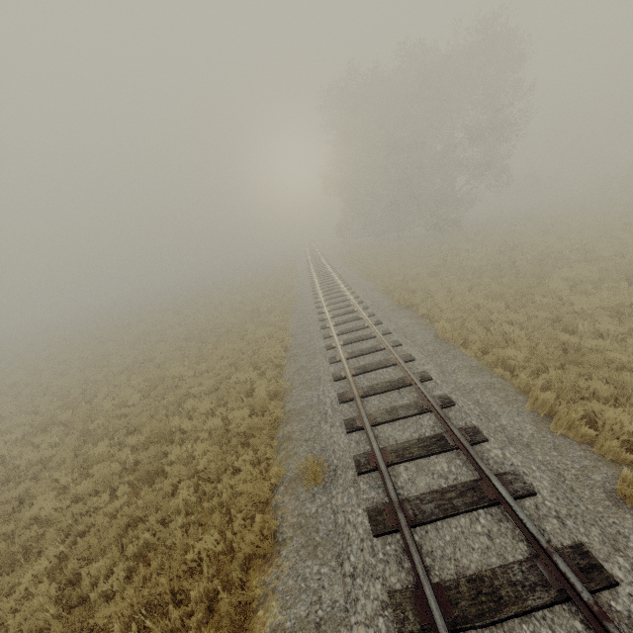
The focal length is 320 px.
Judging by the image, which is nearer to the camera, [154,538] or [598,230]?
[154,538]

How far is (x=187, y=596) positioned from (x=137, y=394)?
361 inches

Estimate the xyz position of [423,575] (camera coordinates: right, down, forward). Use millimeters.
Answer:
(1312, 3162, 3869)

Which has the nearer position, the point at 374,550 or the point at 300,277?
the point at 374,550

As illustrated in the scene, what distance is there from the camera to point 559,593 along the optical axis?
3.52 metres

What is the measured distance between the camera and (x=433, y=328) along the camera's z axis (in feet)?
38.5

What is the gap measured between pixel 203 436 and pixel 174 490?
1.61m

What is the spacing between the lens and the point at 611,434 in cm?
566

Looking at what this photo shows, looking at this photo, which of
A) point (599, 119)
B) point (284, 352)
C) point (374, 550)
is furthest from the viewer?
point (599, 119)

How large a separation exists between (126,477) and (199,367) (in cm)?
625

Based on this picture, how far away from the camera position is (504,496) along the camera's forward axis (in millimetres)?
4547

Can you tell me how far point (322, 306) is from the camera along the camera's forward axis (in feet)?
57.6

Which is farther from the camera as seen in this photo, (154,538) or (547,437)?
(154,538)

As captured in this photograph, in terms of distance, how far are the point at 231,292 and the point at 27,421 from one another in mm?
21936

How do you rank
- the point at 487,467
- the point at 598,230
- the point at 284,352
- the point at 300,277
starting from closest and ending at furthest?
the point at 487,467, the point at 284,352, the point at 598,230, the point at 300,277

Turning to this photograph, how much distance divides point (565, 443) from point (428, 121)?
2964cm

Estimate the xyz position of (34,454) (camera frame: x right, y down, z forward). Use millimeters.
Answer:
(-9033, 4414, 10125)

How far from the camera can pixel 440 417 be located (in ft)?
21.8

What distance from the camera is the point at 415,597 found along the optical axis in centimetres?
381

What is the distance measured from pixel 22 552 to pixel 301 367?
26.0 ft

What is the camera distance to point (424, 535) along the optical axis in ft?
14.9
